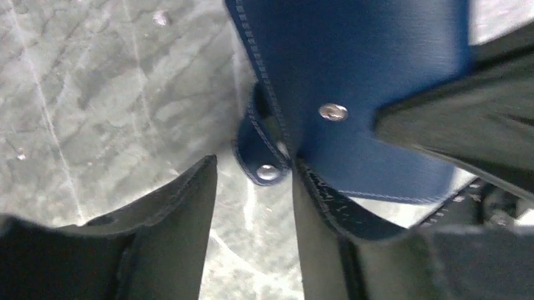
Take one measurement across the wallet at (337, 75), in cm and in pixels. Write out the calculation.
Physical size ~ 6.8 cm
Opposite edges: (256, 75), (465, 75)
Size in pixels = 465 - 256 = 209 px
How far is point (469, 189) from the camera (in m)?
0.27
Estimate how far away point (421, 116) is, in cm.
10.5
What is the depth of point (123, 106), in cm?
12.9
